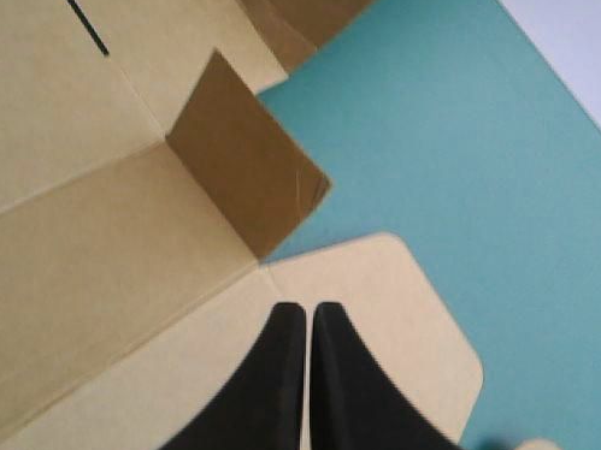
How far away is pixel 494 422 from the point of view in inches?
15.50

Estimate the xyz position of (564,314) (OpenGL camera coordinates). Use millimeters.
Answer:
(194, -66, -446)

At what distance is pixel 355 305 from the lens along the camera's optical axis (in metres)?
0.373

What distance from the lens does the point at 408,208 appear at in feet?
1.359

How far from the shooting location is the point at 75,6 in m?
0.352

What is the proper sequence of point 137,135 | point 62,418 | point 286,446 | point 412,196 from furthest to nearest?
point 412,196, point 137,135, point 62,418, point 286,446

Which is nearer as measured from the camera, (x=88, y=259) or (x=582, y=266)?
(x=88, y=259)

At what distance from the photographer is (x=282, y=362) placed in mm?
94

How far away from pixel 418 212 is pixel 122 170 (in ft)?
0.662

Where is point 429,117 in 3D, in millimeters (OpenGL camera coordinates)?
(98, 82, -447)

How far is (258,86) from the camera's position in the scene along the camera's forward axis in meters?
0.387

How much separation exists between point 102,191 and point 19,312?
74 millimetres

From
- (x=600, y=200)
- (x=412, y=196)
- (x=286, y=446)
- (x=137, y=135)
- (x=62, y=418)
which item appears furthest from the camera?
(x=600, y=200)

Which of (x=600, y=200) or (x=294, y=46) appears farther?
(x=600, y=200)

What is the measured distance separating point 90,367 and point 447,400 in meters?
0.216

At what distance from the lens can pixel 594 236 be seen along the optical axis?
19.07 inches

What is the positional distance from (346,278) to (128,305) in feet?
0.437

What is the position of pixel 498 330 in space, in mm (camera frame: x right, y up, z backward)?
(136, -72, -416)

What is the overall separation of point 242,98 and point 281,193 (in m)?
0.054

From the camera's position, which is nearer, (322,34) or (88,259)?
(88,259)

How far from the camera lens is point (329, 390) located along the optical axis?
0.088 meters

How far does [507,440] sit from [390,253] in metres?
0.141

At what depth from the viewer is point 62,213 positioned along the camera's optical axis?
315 millimetres
